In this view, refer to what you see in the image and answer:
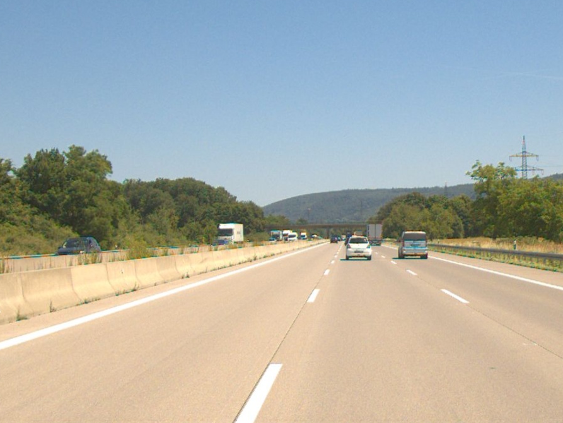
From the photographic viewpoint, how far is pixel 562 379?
10.9 meters

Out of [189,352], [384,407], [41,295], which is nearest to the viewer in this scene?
[384,407]

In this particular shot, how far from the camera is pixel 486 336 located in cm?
1552

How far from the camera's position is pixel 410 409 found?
9083 mm

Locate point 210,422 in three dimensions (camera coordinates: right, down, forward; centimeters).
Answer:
(-59, 168, 858)

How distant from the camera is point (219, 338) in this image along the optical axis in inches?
613

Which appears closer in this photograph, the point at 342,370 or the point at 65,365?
the point at 342,370

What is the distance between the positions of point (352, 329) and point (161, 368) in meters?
5.38

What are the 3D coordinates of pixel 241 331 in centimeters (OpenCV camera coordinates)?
(-66, 187, 1687)

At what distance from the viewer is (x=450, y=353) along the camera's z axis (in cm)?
1336

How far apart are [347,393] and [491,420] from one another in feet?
6.40

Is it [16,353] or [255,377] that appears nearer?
[255,377]

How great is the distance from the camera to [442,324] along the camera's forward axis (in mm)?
17754

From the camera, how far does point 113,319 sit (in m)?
19.4

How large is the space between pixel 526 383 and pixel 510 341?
4.48m

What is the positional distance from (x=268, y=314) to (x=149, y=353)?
21.6 feet

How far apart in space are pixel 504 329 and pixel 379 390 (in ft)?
23.0

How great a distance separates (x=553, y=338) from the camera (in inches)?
599

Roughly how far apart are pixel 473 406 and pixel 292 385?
7.34 feet

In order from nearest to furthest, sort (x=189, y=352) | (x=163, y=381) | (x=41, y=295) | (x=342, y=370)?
(x=163, y=381) < (x=342, y=370) < (x=189, y=352) < (x=41, y=295)

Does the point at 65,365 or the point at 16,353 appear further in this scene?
the point at 16,353

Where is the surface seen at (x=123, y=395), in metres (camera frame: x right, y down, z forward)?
(-1.52, 1.70, 10.04)

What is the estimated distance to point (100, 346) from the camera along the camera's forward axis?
14699mm
